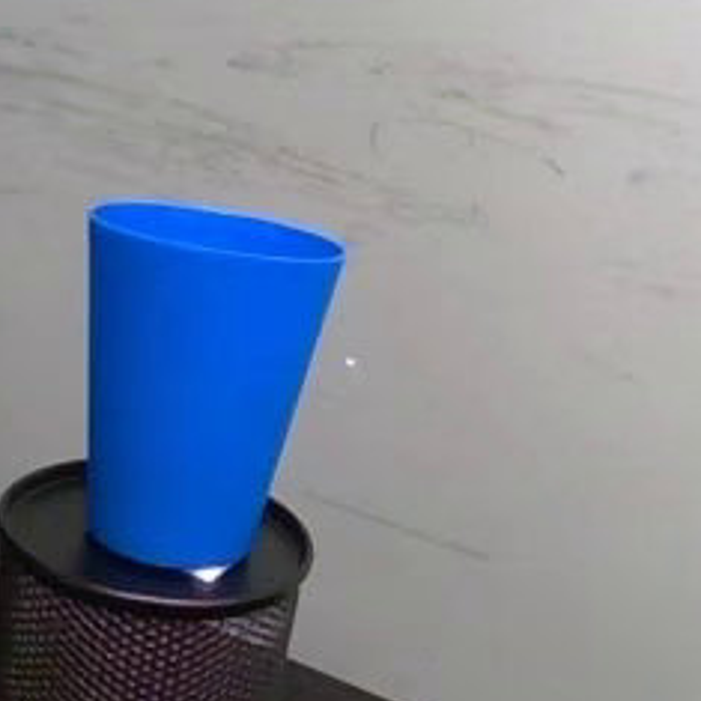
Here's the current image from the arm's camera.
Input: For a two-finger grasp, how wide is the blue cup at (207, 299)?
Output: about 5.0 cm
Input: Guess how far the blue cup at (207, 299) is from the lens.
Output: about 26.0 cm
